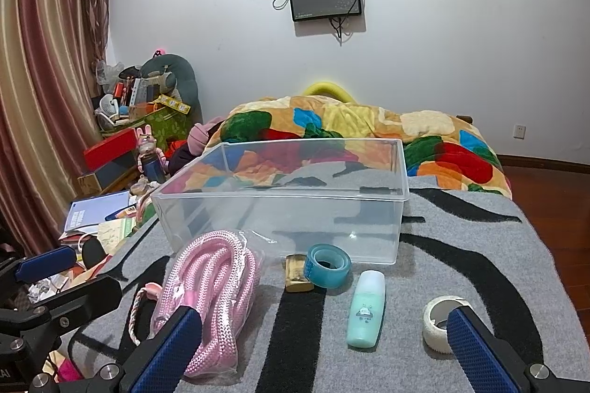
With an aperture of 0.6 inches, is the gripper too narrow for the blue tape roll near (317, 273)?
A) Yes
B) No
A
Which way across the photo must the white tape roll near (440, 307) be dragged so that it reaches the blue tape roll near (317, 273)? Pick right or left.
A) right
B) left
B
